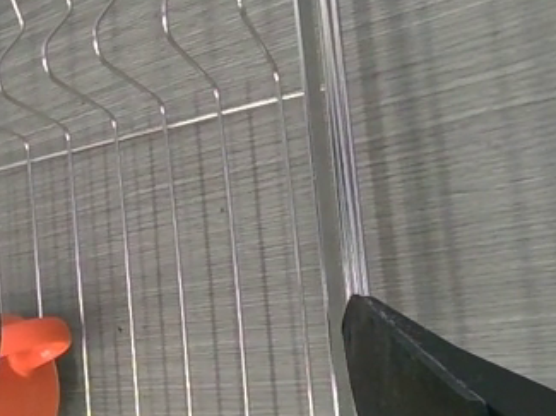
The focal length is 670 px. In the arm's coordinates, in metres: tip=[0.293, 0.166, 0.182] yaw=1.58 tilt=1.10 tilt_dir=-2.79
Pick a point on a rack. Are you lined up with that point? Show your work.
Rack: at (84, 103)
Where the gripper would land if lowered vertically: (390, 311)
Error right in the picture ≈ -0.169 m
Error up in the picture ≈ 0.119 m
Picture right, in the arm's axes = (cos(yaw), sin(yaw)) = (cos(1.58), sin(1.58)) = (-0.009, 1.000)
Picture up, in the arm's axes = (-sin(yaw), cos(yaw)) = (-1.000, -0.009)
Move = error right × picture right + error up × picture up = -0.169 × (-0.009, 1.000) + 0.119 × (-1.000, -0.009) = (-0.117, -0.170) m
New position = tip + move = (0.293, 0.166) + (-0.117, -0.170) = (0.176, -0.004) m
Length of the move = √((-0.117)² + (-0.170)²) = 0.206 m
Lined up (within 0.02 m)? 0.206 ≥ 0.02, so no
